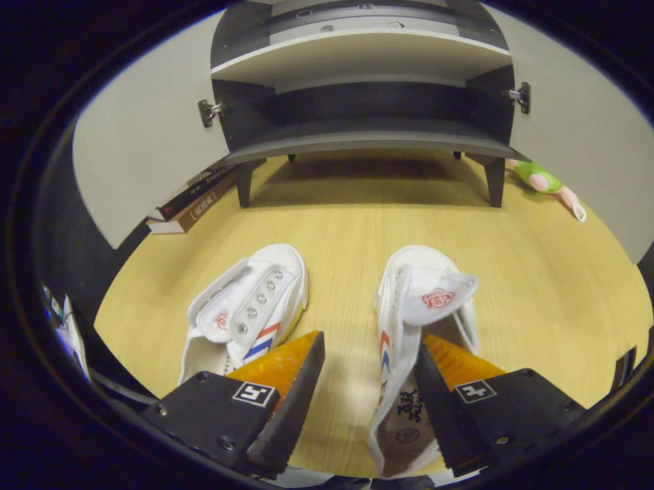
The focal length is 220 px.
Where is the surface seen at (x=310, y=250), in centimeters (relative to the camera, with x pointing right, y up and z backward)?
(-2.3, -0.8, -29.8)

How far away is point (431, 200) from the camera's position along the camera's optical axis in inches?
13.56

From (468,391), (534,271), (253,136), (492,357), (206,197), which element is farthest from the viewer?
(206,197)

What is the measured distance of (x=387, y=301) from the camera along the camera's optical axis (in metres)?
0.176

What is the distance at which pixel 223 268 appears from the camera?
30.1 cm

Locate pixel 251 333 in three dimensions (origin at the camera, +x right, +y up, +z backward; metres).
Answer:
(-0.061, -0.077, -0.149)

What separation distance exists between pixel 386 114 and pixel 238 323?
55.4 cm

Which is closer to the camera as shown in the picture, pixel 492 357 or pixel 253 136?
pixel 492 357

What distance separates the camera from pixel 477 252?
0.238m

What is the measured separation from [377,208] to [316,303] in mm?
207

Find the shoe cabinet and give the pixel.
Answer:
(364, 75)

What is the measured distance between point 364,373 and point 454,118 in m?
0.606

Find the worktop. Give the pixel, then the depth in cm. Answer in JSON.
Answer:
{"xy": [535, 272], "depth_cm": 18.6}

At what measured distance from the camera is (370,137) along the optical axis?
0.269m

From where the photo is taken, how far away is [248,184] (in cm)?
39.8

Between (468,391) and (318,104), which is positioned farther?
(318,104)

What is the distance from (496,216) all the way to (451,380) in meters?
0.336

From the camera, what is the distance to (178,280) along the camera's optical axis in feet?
0.993

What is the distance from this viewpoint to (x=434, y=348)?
112 millimetres
